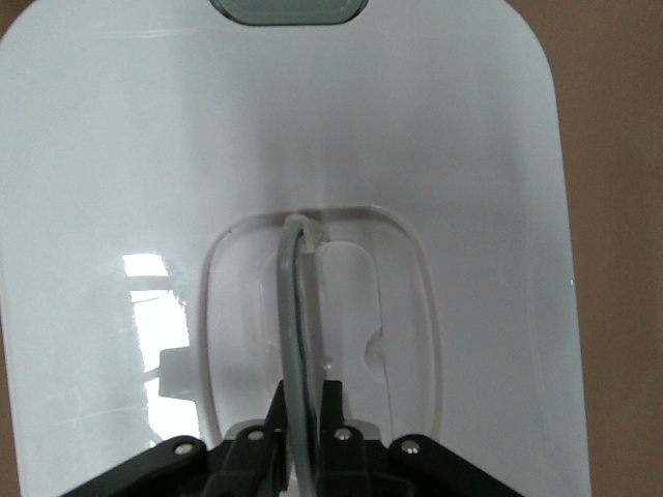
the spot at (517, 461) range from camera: 9.1 in
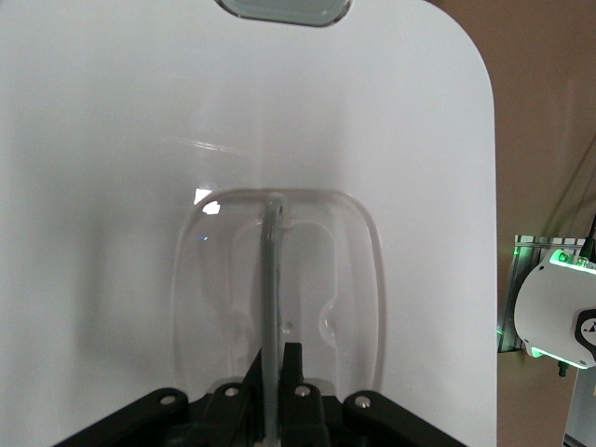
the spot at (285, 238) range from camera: 9.3 in
